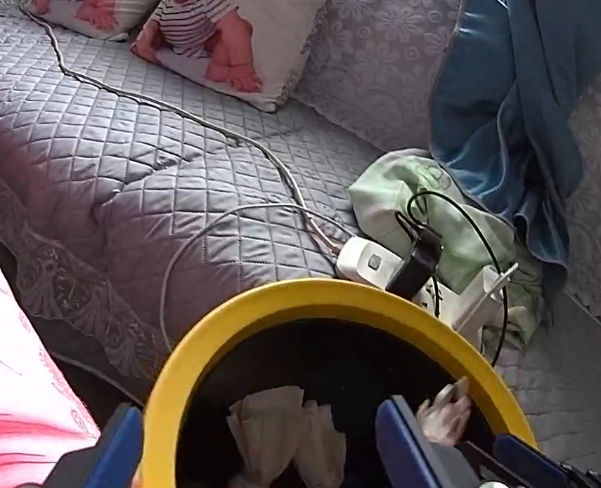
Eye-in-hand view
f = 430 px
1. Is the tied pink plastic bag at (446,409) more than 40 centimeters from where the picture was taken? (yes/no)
no
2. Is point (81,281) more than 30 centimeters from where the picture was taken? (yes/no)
yes
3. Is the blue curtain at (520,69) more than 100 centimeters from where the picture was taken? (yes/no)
no
